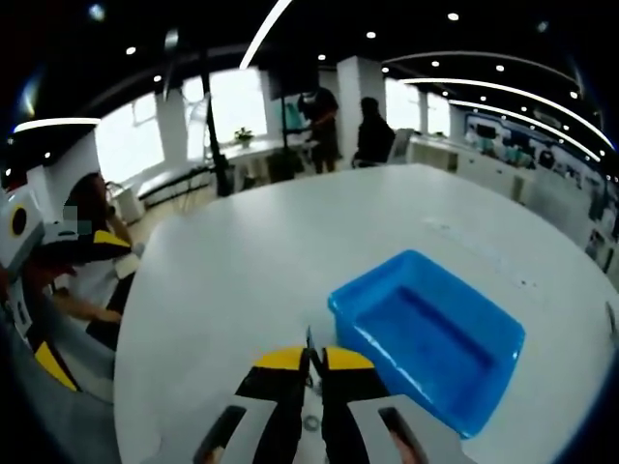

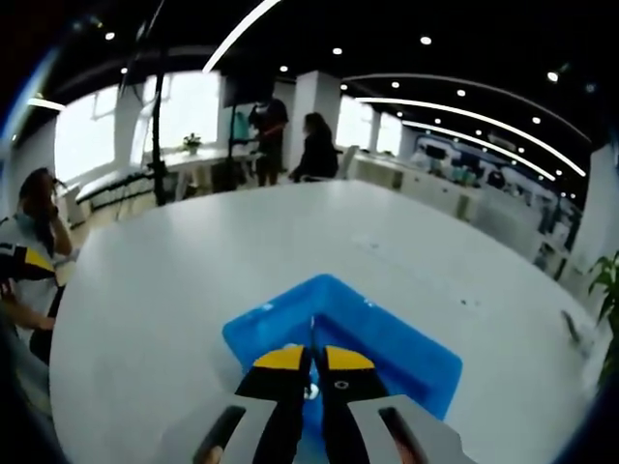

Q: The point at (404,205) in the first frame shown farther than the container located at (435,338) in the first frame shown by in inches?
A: 11.2
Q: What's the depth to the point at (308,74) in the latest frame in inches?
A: 110.2
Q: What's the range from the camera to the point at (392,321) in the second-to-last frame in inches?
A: 7.9
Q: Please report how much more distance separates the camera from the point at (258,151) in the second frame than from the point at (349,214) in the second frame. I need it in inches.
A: 61.9
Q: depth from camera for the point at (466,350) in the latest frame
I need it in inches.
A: 7.2
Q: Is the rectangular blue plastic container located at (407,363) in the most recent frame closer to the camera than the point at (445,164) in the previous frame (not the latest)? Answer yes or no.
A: Yes.
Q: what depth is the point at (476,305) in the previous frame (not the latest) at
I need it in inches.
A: 6.0
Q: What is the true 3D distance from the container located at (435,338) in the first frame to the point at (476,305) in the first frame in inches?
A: 2.2
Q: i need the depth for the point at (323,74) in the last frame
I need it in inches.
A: 107.6
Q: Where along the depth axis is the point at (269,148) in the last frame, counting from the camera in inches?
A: 85.2
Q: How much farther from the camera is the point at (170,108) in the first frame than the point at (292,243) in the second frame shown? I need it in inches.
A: 85.6
